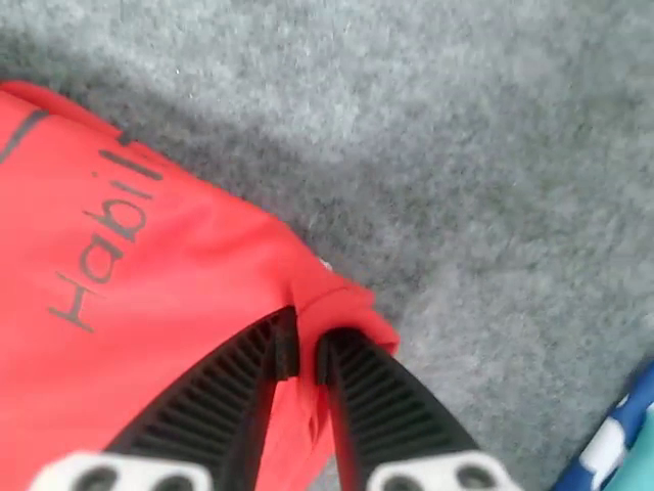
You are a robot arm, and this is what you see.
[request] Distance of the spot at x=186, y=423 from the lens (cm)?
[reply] 8.7 cm
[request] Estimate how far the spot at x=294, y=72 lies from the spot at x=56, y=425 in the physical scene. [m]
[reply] 0.137 m
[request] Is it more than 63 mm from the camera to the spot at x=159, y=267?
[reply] yes
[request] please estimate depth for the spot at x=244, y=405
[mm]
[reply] 95 mm
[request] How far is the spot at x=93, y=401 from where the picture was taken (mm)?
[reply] 148 mm
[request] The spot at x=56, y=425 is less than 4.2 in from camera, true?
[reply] no
